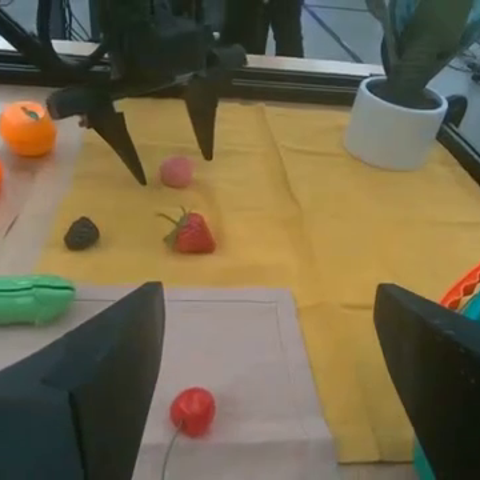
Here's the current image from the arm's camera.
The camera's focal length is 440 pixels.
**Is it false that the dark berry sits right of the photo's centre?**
yes

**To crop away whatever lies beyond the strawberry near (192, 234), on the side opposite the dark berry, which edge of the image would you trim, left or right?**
right

